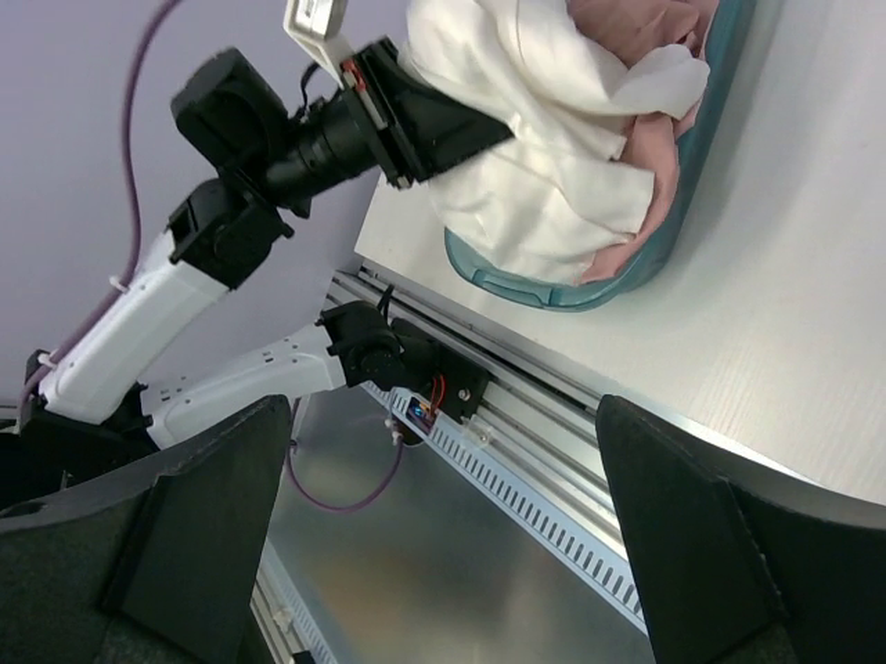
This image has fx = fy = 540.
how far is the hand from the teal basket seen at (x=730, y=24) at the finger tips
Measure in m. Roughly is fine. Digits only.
0.40

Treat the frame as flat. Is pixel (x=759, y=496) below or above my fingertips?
below

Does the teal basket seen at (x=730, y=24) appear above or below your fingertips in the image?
above

